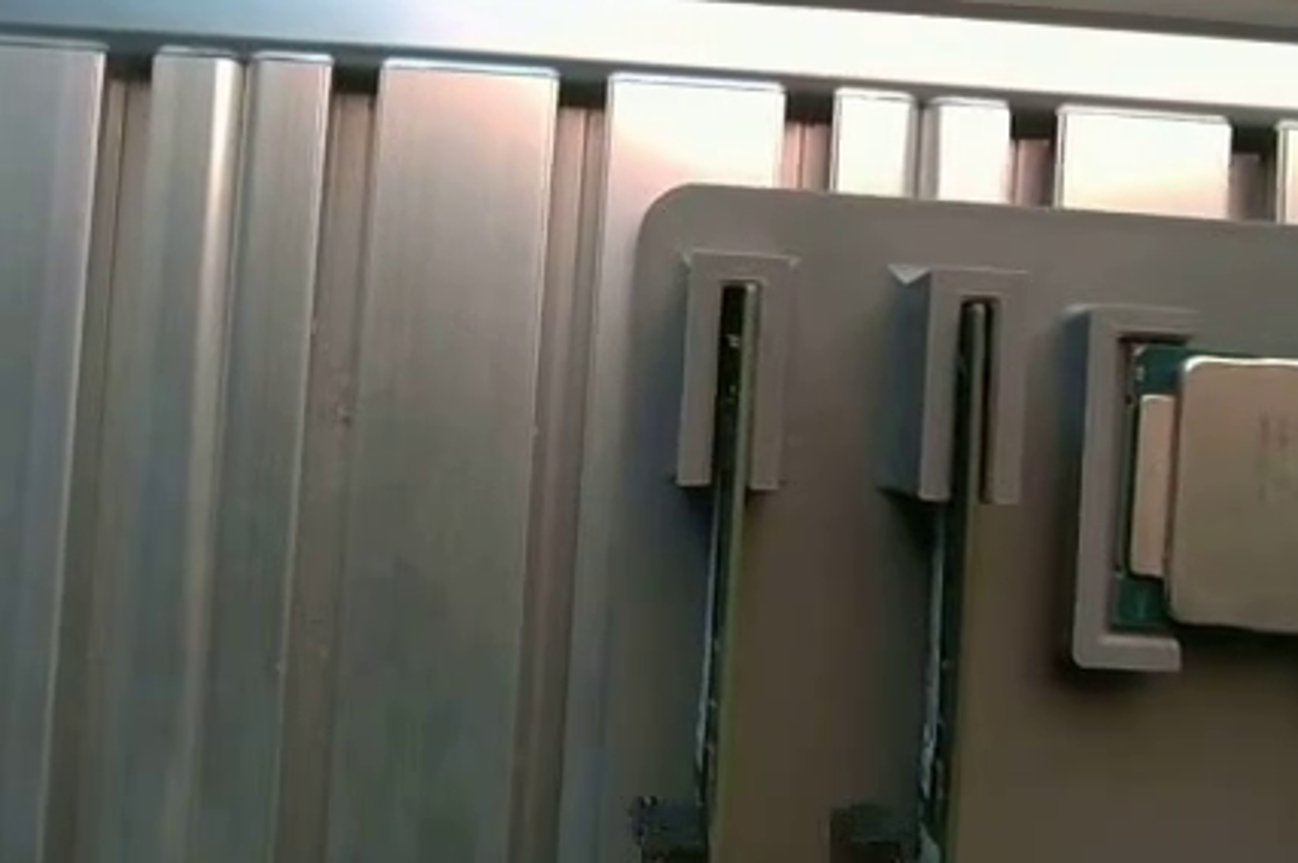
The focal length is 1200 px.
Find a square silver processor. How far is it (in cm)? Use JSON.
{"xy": [1287, 487], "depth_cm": 18.9}
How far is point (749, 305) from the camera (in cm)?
17.5
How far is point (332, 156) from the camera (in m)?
0.21
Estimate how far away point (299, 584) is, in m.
0.21
